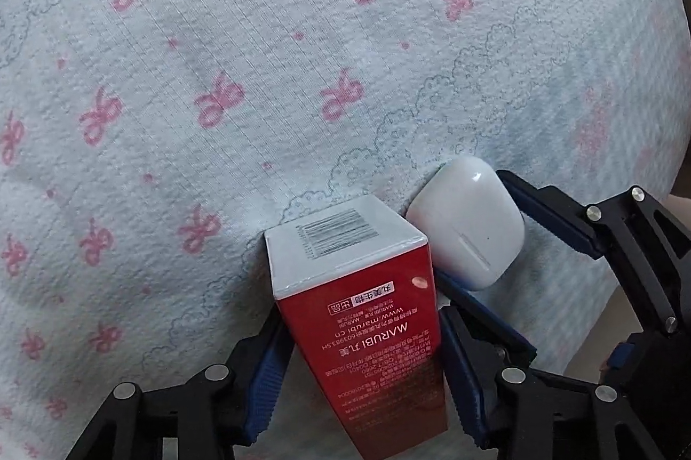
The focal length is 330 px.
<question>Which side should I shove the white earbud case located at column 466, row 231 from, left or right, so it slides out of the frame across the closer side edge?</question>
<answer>left</answer>
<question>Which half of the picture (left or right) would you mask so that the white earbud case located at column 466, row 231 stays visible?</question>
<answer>left</answer>
